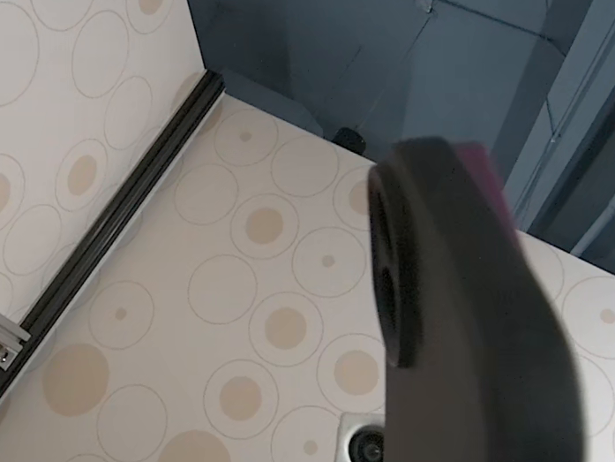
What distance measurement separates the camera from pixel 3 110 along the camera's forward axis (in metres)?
0.658

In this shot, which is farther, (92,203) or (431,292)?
(92,203)

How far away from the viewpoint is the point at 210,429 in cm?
76.9

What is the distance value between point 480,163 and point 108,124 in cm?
80.7

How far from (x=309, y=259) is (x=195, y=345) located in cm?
20.1

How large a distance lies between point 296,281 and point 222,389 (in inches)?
7.06

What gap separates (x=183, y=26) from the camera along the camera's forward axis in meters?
0.907

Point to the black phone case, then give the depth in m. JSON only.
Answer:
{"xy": [478, 425], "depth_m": 0.082}

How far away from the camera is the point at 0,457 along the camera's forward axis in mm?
759

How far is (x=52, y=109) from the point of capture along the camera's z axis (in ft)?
2.378

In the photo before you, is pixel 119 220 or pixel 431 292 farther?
pixel 119 220

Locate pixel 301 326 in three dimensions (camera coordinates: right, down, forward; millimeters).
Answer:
(-14, 127, 829)

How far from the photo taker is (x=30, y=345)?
0.814m

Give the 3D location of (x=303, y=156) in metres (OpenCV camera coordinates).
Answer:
(-0.016, -0.102, 0.952)

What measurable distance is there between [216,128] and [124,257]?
25.1 cm

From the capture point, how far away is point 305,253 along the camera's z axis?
2.881 feet

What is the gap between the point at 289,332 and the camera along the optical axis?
0.826 m
